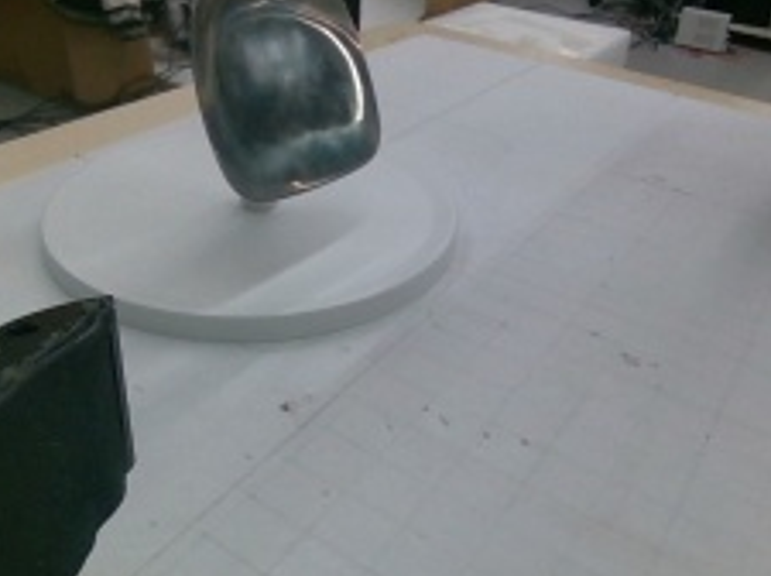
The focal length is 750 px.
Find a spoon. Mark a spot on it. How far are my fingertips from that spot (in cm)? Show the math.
Where the fingertips would meet: pixel (471, 337), depth ≈ 11.4 cm
Spoon: pixel (282, 84), depth ≈ 27.1 cm
Ahead = object depth - fingertip depth = 27.1 - 11.4 = 15.7 cm
Right of the fingertips ≈ -5.5 cm
Down from the fingertips ≈ -8.2 cm
Distance = √(ahead² + right² + down²) = √(15.7² + (-5.5)² + (-8.2)²) = 18.5 cm
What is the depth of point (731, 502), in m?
0.255
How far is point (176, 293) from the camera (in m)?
0.316
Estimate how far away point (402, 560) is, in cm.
22.6
